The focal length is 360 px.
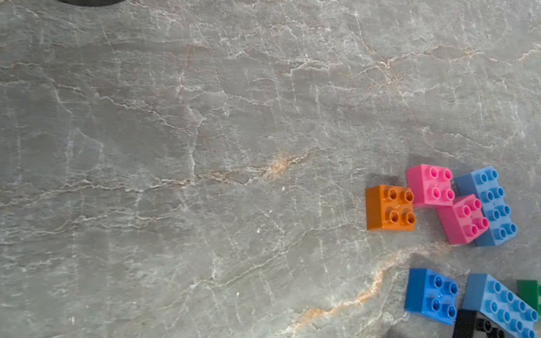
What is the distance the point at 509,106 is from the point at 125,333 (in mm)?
430

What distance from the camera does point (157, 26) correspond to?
0.843 feet

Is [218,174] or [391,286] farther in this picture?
[391,286]

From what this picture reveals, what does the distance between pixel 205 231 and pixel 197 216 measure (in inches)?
0.41

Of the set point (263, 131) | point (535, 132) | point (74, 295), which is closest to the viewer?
point (74, 295)

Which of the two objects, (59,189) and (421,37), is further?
(421,37)

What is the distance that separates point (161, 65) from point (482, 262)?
31.8 centimetres

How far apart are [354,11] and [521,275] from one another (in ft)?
0.952

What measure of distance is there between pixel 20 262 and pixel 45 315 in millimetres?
29

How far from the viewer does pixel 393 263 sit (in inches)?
11.50

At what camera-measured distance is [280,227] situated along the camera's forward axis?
261mm

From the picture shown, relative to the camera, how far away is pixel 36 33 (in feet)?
0.742

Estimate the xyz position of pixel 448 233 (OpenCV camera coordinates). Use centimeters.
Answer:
(15.9, 5.3, 31.8)

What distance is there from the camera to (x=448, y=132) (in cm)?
35.0

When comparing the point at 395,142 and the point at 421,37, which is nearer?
the point at 395,142

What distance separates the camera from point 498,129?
1.254ft

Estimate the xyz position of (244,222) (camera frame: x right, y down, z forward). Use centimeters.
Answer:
(-1.6, 3.3, 25.2)

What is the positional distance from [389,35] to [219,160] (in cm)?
21.1

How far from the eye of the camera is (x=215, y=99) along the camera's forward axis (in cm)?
26.2

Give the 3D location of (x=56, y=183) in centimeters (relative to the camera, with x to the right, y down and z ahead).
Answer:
(-11.9, 0.7, 21.4)

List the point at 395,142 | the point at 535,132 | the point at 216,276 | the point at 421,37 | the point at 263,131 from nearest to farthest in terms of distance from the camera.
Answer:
the point at 216,276 → the point at 263,131 → the point at 395,142 → the point at 421,37 → the point at 535,132

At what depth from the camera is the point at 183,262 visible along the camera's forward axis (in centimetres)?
23.1

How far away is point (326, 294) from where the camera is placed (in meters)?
0.264
